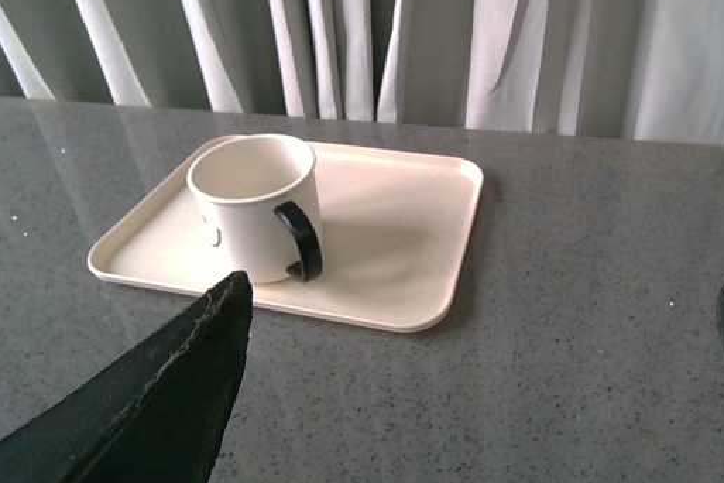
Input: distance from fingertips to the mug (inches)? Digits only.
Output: 15.4
